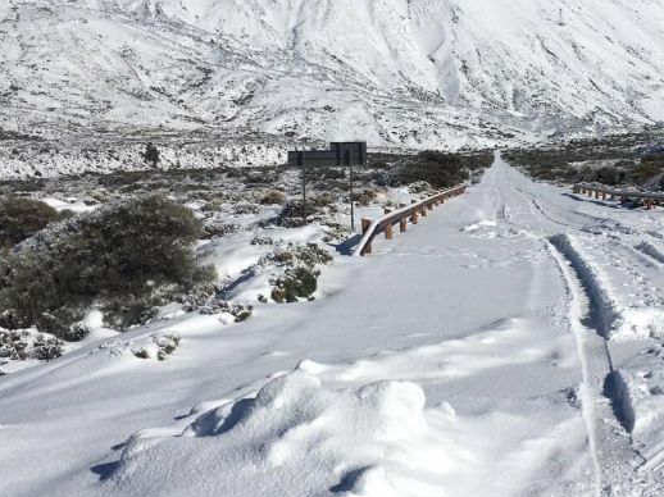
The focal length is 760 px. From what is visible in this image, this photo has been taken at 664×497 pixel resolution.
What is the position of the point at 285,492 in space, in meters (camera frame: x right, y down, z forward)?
(-0.22, 1.20, 3.84)

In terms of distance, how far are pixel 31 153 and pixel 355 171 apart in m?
29.2

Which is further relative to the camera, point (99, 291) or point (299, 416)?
point (99, 291)

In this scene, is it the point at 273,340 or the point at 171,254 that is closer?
the point at 273,340

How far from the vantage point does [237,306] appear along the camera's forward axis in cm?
991

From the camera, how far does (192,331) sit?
8.93 meters

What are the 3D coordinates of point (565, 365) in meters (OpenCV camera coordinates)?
(1.96, 0.99, 6.16)

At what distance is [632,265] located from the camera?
11.3m

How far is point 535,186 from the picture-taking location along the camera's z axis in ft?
141

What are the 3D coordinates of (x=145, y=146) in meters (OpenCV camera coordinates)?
(-17.06, -9.54, 74.73)

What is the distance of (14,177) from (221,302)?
51.9m

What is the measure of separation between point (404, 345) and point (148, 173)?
158 feet

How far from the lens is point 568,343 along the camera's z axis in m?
6.88

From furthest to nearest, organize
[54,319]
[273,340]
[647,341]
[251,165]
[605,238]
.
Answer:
[251,165] > [605,238] > [54,319] > [273,340] > [647,341]

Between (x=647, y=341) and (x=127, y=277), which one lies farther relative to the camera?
(x=127, y=277)

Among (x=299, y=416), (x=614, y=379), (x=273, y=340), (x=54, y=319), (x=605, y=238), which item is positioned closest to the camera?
(x=299, y=416)

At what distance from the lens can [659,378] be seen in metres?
5.38

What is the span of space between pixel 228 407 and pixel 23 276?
6.57m

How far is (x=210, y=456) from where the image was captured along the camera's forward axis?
13.9 feet

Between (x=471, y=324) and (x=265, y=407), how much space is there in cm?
400

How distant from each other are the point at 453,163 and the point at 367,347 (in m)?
42.6

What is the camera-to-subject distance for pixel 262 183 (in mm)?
41916

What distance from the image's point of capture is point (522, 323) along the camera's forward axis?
7.88 meters
